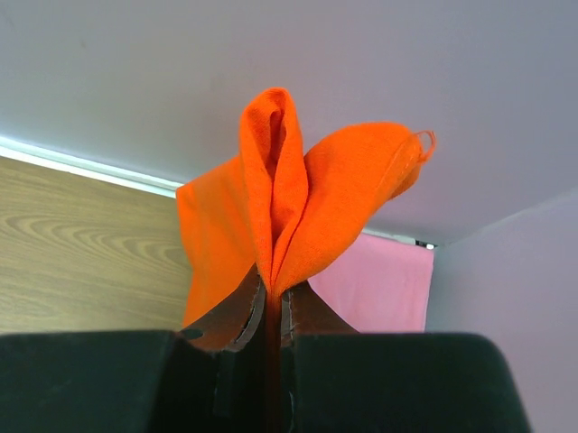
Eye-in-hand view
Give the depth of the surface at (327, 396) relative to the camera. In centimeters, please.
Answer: Maybe 3.0 cm.
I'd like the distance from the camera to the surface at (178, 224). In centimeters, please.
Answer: Close to 37.8 cm.
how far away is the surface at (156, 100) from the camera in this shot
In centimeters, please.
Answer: Roughly 27.4 cm from the viewpoint.
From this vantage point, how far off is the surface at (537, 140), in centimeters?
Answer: I'd estimate 24.4 cm.
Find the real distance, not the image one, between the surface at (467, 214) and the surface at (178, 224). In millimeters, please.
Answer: Approximately 302 mm.
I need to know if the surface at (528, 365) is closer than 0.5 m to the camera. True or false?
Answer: True.
